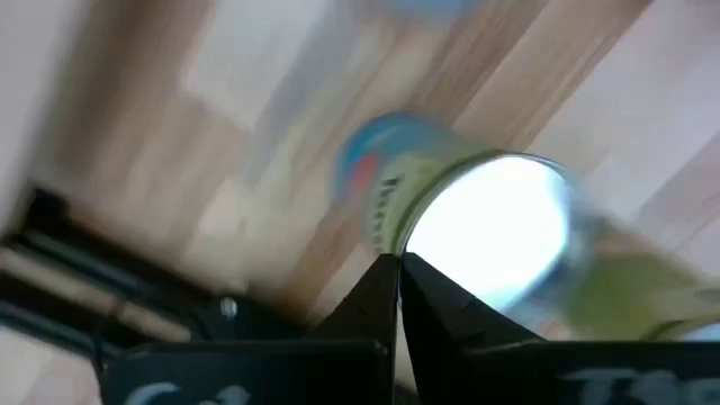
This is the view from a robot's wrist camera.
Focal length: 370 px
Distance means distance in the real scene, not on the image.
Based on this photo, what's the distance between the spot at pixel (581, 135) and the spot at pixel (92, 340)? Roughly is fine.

32 centimeters

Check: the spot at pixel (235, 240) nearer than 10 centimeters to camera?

no

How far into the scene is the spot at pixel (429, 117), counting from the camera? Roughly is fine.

20 centimeters

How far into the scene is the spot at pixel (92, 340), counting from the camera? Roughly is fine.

23 centimeters

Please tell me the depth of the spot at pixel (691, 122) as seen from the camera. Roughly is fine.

21 centimeters

